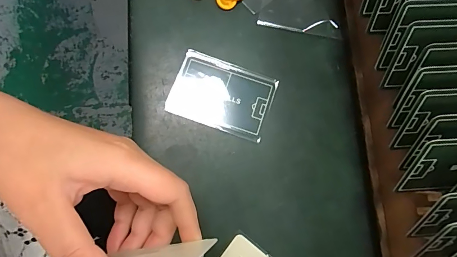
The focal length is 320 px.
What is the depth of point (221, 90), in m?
0.287
